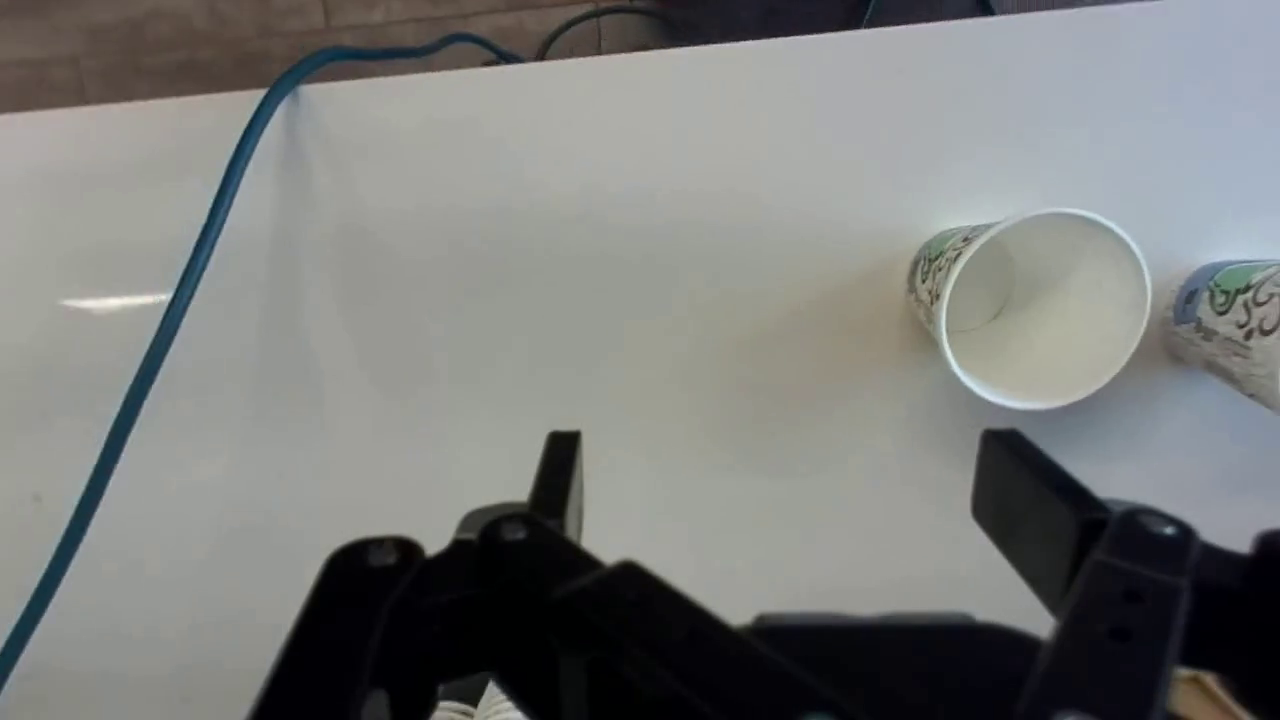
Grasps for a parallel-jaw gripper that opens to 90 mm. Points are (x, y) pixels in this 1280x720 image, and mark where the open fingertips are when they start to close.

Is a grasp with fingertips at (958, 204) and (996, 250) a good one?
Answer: Yes

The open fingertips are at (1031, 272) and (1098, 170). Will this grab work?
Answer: Yes

